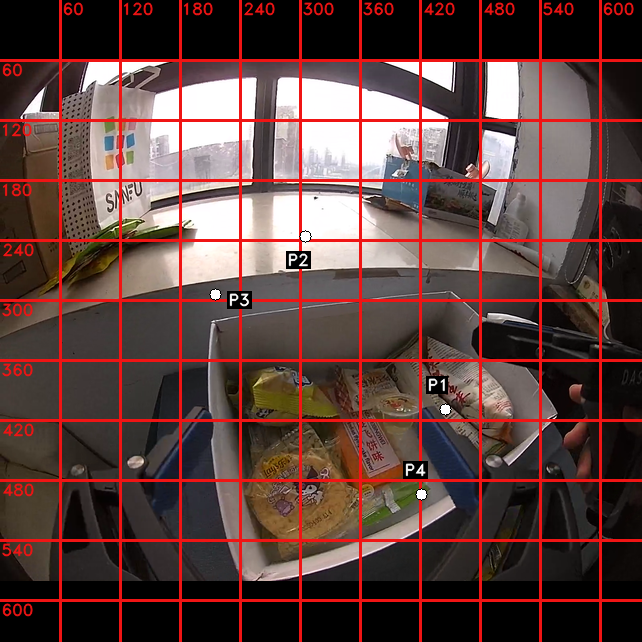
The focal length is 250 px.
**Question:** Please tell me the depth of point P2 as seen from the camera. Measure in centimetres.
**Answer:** 35.3

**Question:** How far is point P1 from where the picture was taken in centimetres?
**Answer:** 22.5

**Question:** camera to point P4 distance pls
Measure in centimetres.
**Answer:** 20.2

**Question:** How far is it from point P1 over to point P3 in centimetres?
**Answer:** 27.5

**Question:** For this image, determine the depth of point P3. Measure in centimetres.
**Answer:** 25.3

